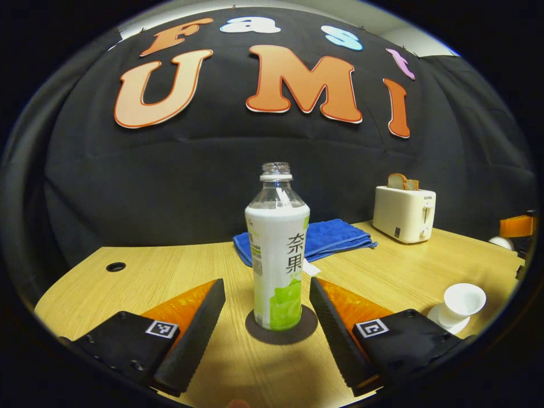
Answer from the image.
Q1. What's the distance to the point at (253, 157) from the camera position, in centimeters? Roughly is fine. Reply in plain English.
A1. In camera coordinates, the point at (253, 157) has a depth of 46cm.

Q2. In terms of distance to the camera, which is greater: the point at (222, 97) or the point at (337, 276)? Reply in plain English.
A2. Between the point at (222, 97) and the point at (337, 276), the greater distance from the camera belongs to the point at (222, 97).

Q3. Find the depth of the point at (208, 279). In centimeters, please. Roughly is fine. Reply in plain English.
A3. The point at (208, 279) appears at a camera distance of 31cm.

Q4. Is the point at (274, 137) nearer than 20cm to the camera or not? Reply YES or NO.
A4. NO

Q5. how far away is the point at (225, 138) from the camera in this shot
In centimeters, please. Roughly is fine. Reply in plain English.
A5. The photo places the point at (225, 138) at a depth of 43cm.

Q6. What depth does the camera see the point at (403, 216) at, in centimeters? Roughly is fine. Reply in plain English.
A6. The estimated depth of the point at (403, 216) from the camera is 42cm.

